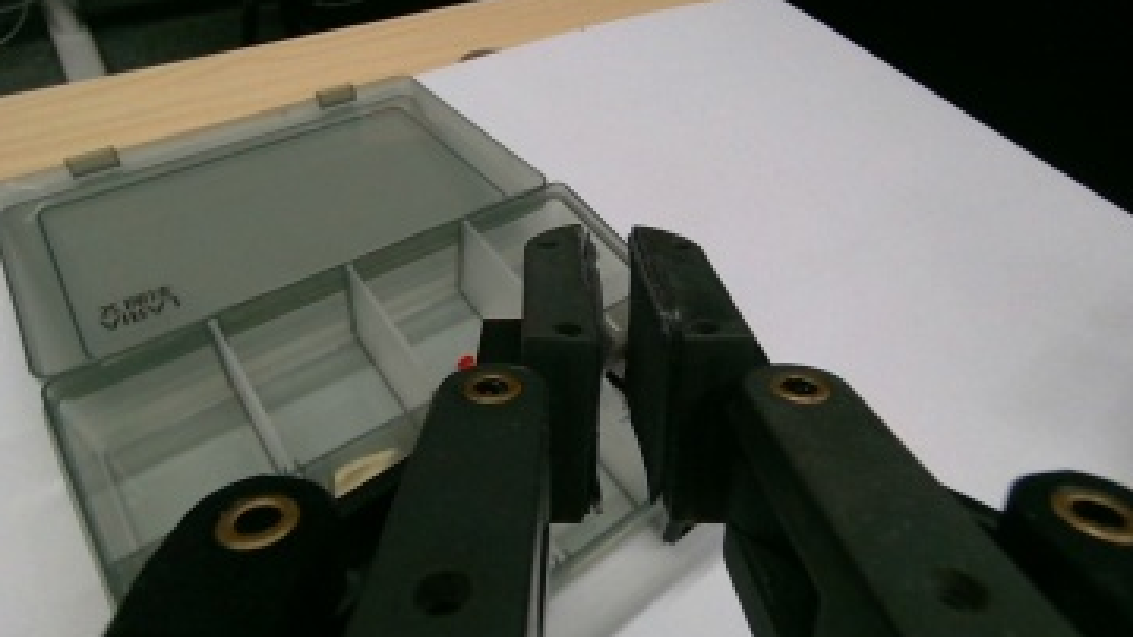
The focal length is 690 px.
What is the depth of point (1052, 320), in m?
0.342
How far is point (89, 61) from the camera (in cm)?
134.5
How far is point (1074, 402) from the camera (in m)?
0.307
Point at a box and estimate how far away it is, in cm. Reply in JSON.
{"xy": [266, 263], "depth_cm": 27.3}
